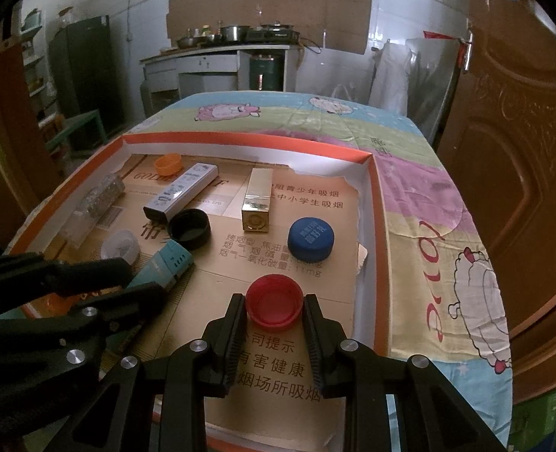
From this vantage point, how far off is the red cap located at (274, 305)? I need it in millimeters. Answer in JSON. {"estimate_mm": 120}
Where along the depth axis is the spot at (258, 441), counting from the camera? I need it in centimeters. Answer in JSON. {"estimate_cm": 7.6}
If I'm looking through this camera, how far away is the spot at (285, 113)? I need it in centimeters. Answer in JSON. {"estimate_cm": 35.9}
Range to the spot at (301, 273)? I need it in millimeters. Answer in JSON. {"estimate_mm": 143}
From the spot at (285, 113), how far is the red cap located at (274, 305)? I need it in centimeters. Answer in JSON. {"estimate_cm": 33.2}
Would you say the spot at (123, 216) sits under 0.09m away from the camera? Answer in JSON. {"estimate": false}
